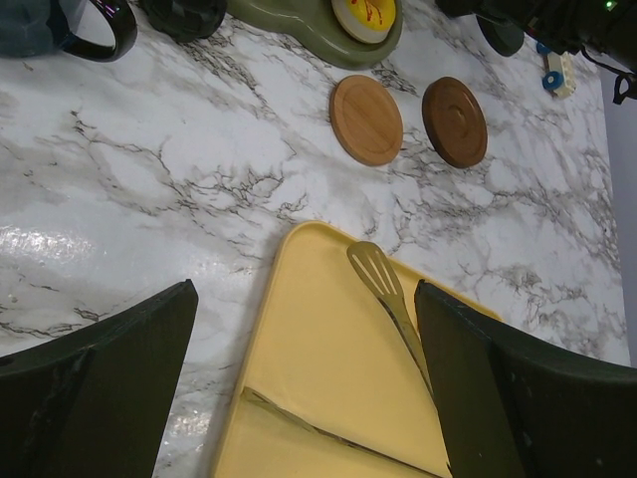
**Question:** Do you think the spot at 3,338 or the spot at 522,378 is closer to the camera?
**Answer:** The spot at 522,378.

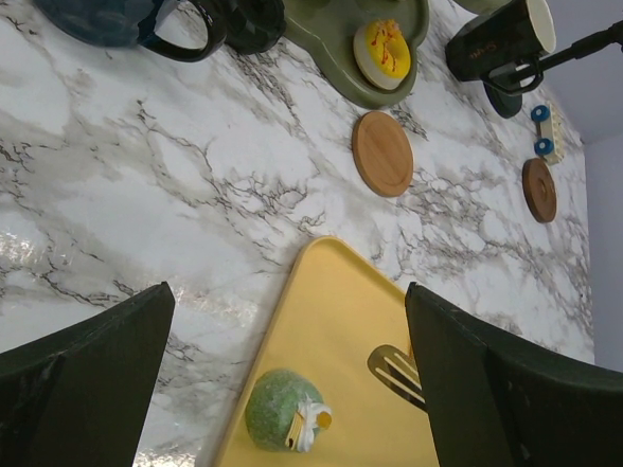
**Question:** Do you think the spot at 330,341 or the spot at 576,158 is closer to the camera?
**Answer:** The spot at 330,341.

